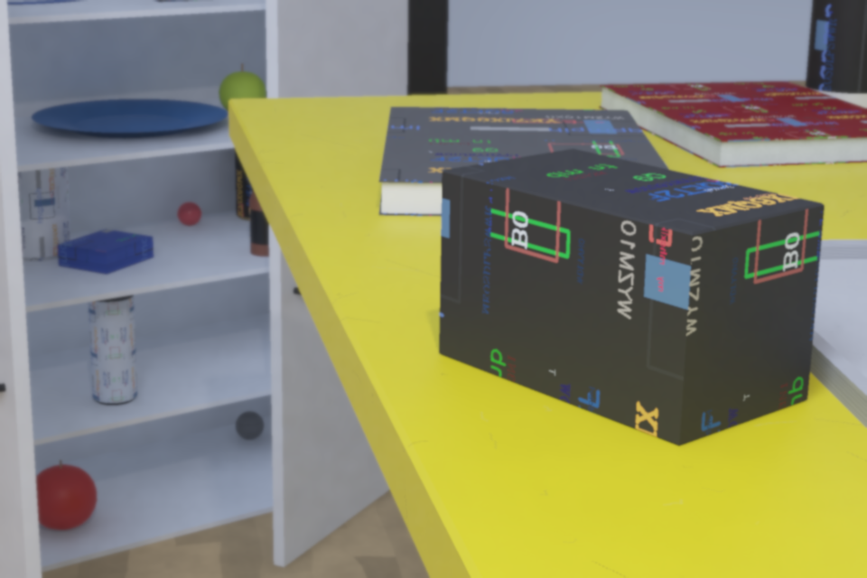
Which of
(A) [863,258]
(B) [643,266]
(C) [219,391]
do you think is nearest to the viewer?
(B) [643,266]

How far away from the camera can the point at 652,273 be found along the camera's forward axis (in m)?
0.51

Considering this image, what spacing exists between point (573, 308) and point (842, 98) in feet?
2.18

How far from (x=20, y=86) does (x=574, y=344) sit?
1.52 m

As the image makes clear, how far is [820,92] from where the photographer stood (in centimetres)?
112.5

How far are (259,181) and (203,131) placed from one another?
931mm

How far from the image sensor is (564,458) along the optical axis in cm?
50.0

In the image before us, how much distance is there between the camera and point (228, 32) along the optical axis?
207.3cm

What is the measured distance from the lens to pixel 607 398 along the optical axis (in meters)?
0.53

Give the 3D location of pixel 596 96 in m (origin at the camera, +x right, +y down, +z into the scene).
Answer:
(0.125, -0.148, 1.199)

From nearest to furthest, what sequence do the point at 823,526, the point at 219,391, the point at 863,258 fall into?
the point at 823,526
the point at 863,258
the point at 219,391

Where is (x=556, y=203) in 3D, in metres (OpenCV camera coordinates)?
(0.042, -0.029, 0.535)

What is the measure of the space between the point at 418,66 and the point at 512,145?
2.19 m

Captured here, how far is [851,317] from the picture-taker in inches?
25.30

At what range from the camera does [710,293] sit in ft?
1.65

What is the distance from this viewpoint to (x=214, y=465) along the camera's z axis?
2.08 meters

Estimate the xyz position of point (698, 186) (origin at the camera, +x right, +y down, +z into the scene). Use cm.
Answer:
(9.4, -3.6, 55.6)

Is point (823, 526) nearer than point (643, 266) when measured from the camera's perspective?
Yes

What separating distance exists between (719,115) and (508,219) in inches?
19.96

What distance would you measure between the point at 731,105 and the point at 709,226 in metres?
0.59

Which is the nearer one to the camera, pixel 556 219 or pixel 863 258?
pixel 556 219

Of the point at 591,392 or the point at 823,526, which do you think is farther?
the point at 591,392

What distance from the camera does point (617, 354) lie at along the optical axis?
525mm
